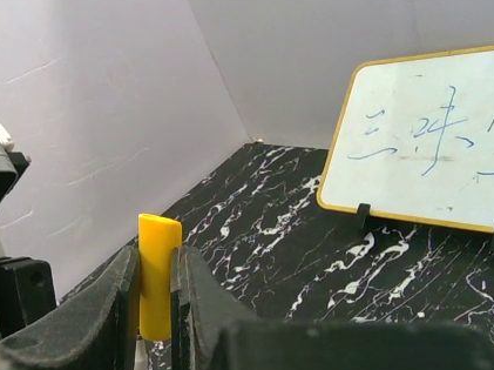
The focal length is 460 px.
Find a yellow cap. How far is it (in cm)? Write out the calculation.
Location: (160, 234)
Endpoints: (160, 216), (160, 340)
Apparent span = 340 - 216 = 124 px
True span ≈ 4.2 cm
Distance = focal length · true span / apparent span = 460 · 4.2 / 124 = 15.6 cm
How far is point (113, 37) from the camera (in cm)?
78.2
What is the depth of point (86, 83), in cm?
77.0
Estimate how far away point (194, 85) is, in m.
0.884
